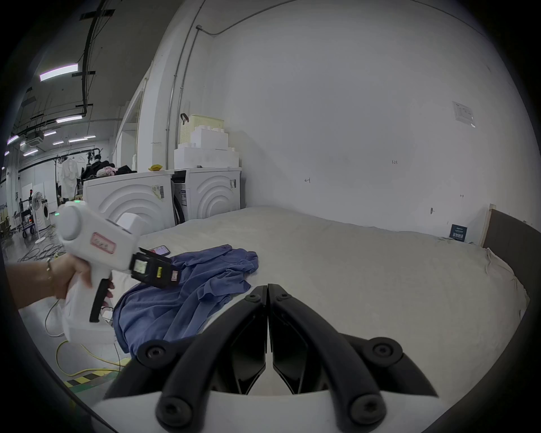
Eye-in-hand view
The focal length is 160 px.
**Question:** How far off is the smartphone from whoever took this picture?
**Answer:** about 21.6 in

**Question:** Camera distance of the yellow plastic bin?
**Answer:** about 43.9 in

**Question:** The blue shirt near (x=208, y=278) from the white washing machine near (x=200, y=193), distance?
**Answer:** about 31.1 in

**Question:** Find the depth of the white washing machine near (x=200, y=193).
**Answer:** about 41.7 in

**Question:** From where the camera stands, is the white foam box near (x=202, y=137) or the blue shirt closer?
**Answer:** the blue shirt

